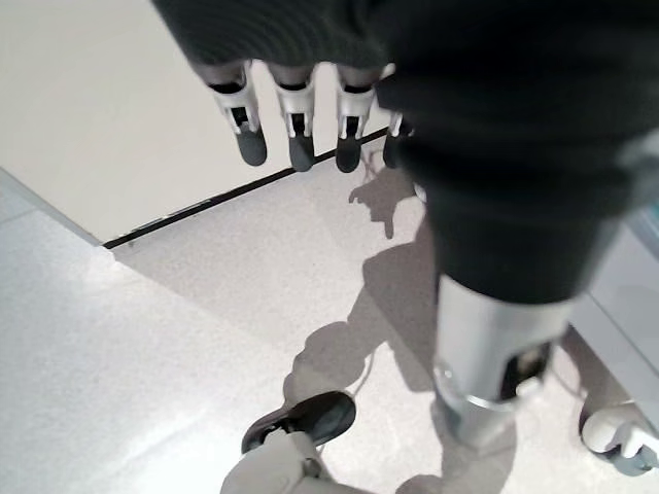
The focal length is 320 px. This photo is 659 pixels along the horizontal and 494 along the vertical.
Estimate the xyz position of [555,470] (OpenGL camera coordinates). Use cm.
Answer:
(34.9, -29.9, -48.5)

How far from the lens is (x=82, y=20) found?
0.281m

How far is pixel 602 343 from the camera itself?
45.3cm

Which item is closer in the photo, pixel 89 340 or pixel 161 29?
pixel 161 29

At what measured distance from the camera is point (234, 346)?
533mm

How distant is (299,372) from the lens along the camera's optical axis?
1.711 feet

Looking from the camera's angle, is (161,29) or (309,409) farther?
(309,409)

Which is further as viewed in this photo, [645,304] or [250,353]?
[250,353]

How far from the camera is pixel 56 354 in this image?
50.9 cm

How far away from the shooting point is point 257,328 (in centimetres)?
54.8

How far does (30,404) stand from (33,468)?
0.292ft

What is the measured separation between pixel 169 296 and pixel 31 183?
248 mm

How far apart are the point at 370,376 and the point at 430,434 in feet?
0.405

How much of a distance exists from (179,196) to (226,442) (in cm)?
39.4

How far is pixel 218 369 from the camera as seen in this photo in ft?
1.692

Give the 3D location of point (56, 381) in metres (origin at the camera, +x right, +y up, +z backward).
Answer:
(-0.415, -0.166, -0.492)

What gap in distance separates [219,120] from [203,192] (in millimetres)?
151

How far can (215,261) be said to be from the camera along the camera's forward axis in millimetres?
597

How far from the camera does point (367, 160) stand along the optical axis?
72.6 centimetres

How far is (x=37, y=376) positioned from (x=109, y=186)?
1.051 ft

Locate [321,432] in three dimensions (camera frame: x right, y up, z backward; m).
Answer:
(-0.005, -0.238, -0.475)
